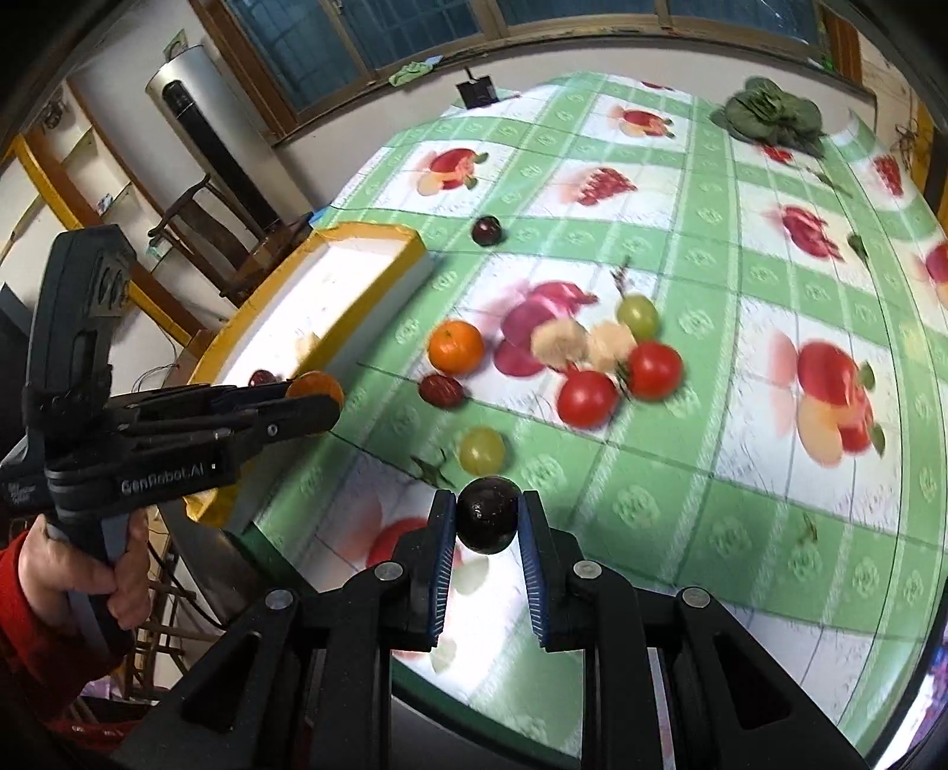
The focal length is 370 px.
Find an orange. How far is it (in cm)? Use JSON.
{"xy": [455, 346], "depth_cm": 21.8}
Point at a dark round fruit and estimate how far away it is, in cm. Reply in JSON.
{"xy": [489, 503], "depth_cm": 11.5}
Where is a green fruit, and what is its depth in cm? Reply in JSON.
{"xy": [637, 311], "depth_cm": 19.6}
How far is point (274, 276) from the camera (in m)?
0.348
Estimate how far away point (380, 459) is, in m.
0.227
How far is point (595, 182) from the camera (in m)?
0.313
